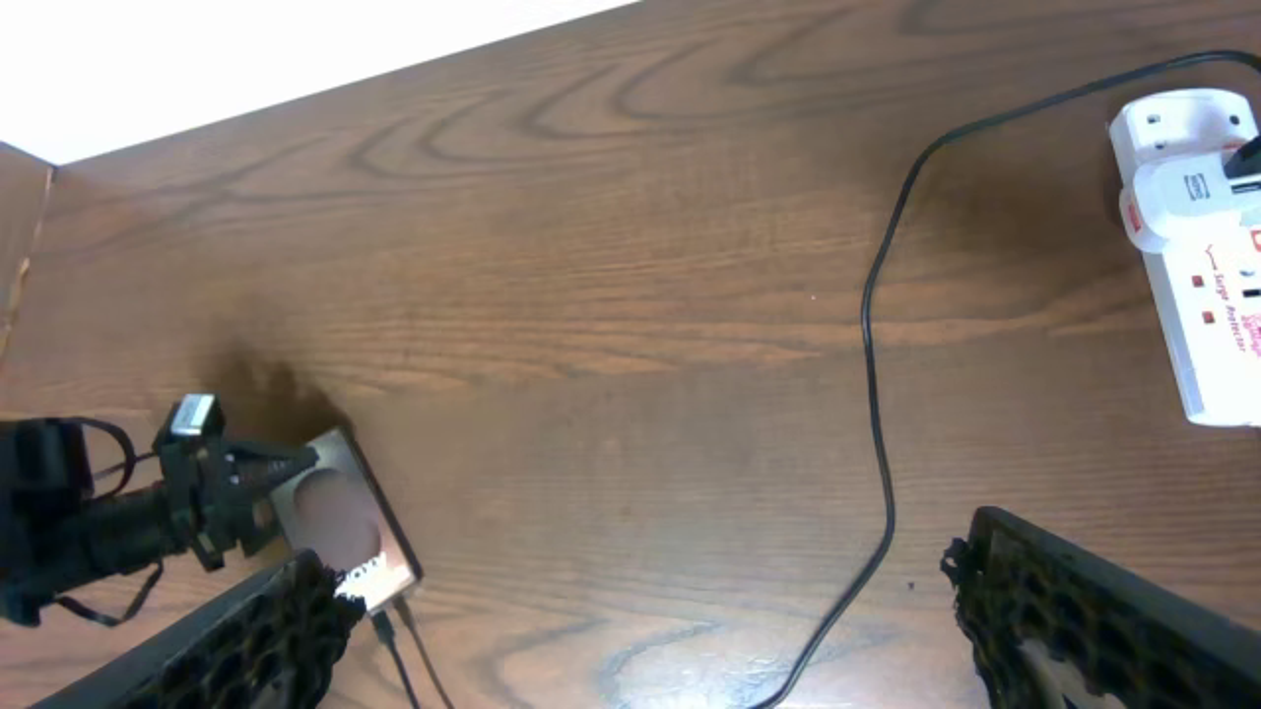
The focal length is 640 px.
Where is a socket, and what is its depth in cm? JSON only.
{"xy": [1198, 264], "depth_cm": 36.9}
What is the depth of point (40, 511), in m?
0.44
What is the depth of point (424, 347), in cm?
57.0
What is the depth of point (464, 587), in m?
0.50
